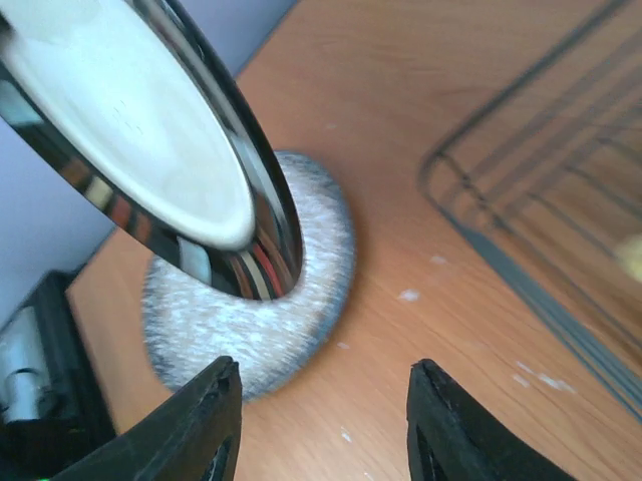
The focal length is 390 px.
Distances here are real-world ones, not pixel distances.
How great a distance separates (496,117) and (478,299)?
0.541 feet

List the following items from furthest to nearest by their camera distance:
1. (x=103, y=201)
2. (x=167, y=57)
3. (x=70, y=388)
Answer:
(x=70, y=388), (x=103, y=201), (x=167, y=57)

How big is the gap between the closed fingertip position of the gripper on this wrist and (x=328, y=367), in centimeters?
25.3

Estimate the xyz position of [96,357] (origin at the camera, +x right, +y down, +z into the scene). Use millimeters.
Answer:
(-285, 151, 494)

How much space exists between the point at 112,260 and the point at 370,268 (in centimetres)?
40.1

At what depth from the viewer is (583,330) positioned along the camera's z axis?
0.257m

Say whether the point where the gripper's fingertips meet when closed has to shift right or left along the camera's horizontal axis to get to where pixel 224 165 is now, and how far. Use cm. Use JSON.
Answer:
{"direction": "left", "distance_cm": 4.2}

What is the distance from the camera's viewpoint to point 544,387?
25.6 cm

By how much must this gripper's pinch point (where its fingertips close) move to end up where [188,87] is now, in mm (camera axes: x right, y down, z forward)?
(-50, -88, 48)

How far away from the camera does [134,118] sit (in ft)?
0.613

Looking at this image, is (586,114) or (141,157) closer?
(141,157)

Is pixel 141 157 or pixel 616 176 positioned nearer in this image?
pixel 141 157

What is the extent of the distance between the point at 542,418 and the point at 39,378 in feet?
1.943

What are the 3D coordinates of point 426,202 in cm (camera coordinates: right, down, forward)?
(9.4, -3.2, 34.9)

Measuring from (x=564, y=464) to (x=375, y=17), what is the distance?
481 mm

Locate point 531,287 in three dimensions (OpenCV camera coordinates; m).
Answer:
(0.152, 0.035, 0.282)

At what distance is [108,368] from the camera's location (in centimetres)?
47.5

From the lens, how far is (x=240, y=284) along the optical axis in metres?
0.223

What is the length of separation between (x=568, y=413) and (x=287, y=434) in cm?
21.1

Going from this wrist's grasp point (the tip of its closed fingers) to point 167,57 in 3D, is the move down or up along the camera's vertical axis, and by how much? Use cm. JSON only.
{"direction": "up", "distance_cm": 9.8}

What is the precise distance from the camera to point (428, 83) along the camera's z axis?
15.66 inches

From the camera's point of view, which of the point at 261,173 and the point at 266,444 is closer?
the point at 261,173

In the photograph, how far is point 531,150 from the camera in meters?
0.319

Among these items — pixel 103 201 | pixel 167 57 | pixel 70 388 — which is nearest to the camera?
pixel 167 57

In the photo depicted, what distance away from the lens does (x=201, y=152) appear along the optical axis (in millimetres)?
171

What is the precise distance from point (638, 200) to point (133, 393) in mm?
505

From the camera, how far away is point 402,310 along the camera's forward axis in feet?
1.060
